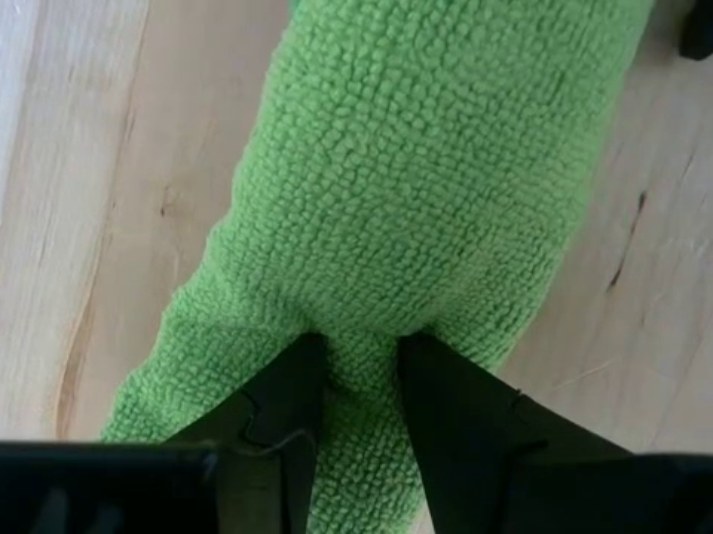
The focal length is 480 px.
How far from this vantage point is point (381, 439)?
10.2 centimetres

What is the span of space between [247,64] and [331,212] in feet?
0.127

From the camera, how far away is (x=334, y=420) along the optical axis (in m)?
0.101

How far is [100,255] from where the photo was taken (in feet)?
0.376

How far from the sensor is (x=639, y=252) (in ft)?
0.300

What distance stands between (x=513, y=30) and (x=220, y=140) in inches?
2.45

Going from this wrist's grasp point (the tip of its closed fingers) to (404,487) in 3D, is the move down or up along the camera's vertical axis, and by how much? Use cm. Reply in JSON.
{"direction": "down", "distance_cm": 2.7}

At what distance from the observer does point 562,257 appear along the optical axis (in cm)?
9.5

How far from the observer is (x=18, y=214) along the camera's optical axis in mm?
119

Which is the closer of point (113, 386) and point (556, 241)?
point (556, 241)

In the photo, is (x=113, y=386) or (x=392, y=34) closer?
(x=392, y=34)

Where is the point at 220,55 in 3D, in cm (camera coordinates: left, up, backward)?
(3.0, 4.6, -10.3)

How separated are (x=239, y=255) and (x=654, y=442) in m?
0.089

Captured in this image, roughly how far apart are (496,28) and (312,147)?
0.129ft

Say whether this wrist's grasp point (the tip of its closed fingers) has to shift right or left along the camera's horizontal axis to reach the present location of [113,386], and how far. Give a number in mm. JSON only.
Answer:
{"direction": "left", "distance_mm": 64}

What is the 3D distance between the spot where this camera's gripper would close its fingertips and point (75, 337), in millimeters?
75

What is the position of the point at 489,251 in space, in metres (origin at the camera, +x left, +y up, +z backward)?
(-0.025, 0.003, -0.095)

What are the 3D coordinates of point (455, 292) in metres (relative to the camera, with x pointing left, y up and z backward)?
(-0.019, -0.005, -0.097)

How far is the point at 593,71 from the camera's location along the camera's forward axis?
9.0 cm

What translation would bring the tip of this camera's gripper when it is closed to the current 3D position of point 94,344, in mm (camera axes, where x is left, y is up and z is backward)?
(69, 0, -8)

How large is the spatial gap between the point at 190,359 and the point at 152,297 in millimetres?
21

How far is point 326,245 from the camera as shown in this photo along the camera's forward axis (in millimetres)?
95

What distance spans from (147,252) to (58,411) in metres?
0.053

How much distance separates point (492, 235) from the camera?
0.094 m

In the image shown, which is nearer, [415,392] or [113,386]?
[415,392]
